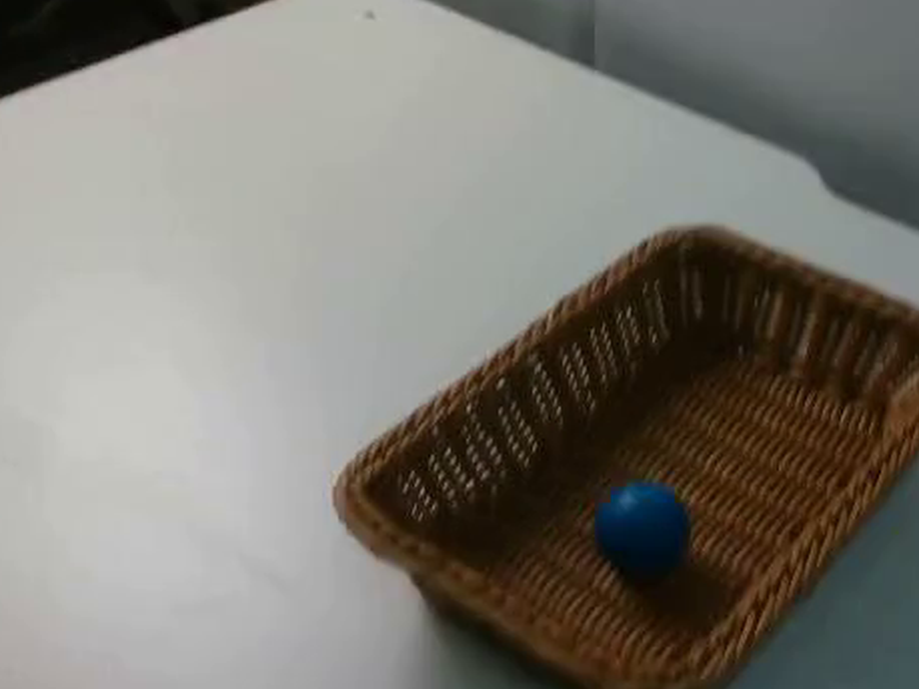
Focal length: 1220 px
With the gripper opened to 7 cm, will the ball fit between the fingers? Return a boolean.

True

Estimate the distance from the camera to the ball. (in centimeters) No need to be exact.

54 cm

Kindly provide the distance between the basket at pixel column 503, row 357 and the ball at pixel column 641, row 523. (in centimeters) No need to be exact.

11 cm

